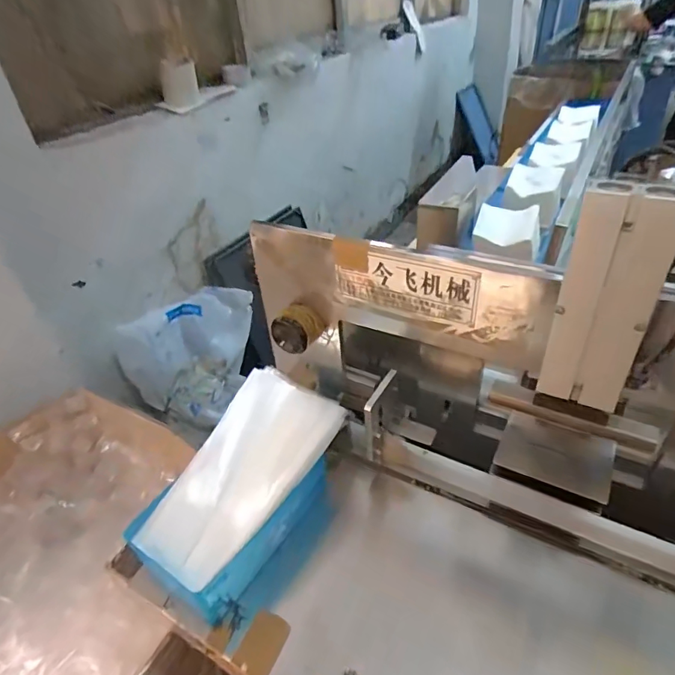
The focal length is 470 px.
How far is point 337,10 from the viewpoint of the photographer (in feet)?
6.876

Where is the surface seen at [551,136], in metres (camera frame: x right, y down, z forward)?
(0.687, -0.643, 1.501)

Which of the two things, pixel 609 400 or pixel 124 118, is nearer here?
pixel 609 400

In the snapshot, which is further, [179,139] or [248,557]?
[179,139]

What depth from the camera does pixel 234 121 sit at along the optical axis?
1.592 m

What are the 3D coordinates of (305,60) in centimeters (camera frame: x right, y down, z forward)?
(-12.7, -108.9, 184.1)

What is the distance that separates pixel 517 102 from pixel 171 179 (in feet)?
6.302

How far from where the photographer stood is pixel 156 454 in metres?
0.796

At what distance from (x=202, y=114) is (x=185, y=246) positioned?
1.375 feet

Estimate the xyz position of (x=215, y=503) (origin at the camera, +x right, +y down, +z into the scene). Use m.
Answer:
(-0.130, 0.177, 0.498)

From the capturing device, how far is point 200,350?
1461 mm

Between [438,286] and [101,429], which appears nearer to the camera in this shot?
[438,286]

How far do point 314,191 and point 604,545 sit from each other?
75.47 inches

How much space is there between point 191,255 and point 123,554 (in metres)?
1.218

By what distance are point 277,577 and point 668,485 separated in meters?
0.498

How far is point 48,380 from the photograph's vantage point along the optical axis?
112.1cm

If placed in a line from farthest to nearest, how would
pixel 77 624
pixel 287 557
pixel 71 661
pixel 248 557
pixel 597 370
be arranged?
pixel 77 624 > pixel 71 661 > pixel 287 557 > pixel 248 557 > pixel 597 370

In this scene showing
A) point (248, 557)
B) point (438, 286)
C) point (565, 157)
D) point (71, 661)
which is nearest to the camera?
point (438, 286)

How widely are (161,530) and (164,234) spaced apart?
1211mm

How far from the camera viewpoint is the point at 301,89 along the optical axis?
1.869 meters

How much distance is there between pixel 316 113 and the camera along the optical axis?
2011 millimetres

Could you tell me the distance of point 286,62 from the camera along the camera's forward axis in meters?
1.777

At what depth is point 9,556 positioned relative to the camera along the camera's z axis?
76.4cm
